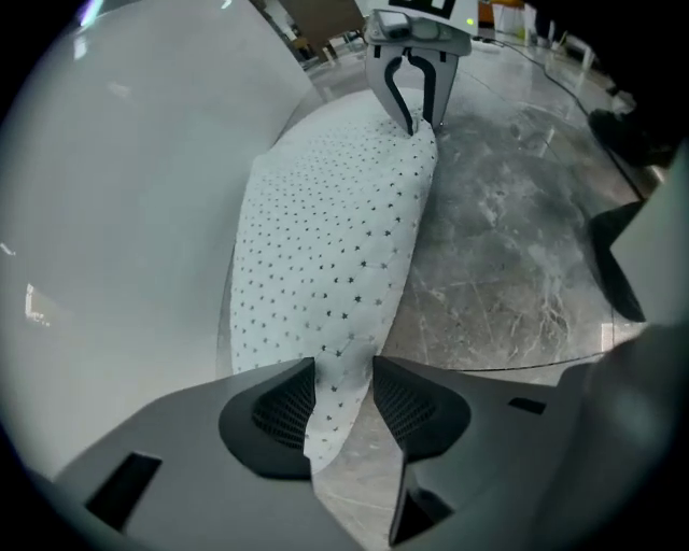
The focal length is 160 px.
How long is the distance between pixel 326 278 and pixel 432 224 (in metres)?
0.11

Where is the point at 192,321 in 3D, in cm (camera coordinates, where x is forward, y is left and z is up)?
(20.2, 23.6, -6.4)

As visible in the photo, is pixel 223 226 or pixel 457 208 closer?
pixel 457 208

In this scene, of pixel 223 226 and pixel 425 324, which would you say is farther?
pixel 223 226

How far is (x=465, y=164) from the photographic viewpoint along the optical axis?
131mm

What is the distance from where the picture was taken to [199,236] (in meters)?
0.21

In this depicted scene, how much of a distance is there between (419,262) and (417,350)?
2.93 inches

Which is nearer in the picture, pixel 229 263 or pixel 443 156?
pixel 443 156

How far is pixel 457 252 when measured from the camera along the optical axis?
0.398 feet

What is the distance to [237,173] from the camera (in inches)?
10.51

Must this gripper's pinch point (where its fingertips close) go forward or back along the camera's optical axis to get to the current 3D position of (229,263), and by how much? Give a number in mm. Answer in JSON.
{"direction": "forward", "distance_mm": 157}

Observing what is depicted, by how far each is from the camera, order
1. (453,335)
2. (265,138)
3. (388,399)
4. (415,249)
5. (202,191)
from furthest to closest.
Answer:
(265,138) → (202,191) → (415,249) → (453,335) → (388,399)

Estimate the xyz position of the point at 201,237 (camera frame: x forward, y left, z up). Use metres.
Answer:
(0.219, 0.232, 0.073)

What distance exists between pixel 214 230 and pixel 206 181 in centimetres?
9.3

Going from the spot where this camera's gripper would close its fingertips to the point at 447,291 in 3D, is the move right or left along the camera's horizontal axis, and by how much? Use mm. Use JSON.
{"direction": "right", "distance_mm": 79}

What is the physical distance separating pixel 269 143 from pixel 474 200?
471mm

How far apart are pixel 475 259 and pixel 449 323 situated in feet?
0.19

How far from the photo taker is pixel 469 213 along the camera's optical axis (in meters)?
0.12

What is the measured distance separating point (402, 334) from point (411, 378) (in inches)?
2.57

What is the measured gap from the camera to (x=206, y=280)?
22.8cm

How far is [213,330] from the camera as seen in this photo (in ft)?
0.77

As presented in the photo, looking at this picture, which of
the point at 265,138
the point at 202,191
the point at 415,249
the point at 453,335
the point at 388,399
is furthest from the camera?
the point at 265,138

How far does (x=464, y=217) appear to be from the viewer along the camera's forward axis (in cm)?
12.3

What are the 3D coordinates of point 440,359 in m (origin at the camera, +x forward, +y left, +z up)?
(0.109, -0.079, -0.063)

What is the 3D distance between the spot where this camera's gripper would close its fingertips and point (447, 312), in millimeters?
82

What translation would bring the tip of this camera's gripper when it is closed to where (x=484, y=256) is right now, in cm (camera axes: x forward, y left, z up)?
(0.0, -11.4, 7.4)

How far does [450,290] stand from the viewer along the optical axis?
0.12 metres
